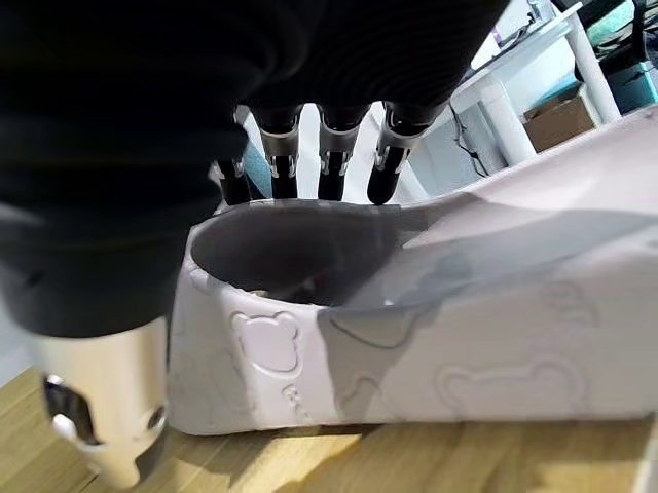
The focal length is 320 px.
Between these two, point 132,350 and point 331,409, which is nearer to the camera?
point 132,350

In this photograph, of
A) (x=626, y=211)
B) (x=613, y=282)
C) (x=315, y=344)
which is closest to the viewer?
(x=613, y=282)

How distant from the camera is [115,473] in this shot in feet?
0.253

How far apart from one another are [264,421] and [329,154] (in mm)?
120

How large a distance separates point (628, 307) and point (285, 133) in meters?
0.130

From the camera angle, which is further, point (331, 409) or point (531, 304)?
point (331, 409)

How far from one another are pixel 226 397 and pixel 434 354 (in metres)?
0.069

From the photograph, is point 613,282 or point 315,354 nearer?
point 613,282

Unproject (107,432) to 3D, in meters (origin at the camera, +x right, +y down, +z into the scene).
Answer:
(-0.044, 0.037, 0.070)

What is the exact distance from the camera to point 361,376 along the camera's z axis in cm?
8.8

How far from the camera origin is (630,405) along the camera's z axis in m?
0.065

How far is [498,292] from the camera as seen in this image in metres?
0.069

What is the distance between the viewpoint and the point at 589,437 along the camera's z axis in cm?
7.0

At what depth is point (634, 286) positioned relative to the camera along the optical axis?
0.059m

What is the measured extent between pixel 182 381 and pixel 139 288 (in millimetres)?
65

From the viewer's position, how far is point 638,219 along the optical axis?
116 mm

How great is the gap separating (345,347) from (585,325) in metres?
0.051

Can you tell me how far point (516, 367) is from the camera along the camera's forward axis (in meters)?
0.072

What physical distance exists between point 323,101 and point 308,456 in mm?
104

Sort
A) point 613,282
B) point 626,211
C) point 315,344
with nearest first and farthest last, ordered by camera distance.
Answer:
point 613,282 → point 315,344 → point 626,211

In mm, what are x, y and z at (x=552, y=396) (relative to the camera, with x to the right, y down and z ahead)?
(53, 30, 72)

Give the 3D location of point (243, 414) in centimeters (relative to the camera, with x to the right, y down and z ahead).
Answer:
(-2.3, 5.1, 10.8)

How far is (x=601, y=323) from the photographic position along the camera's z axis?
0.063 metres
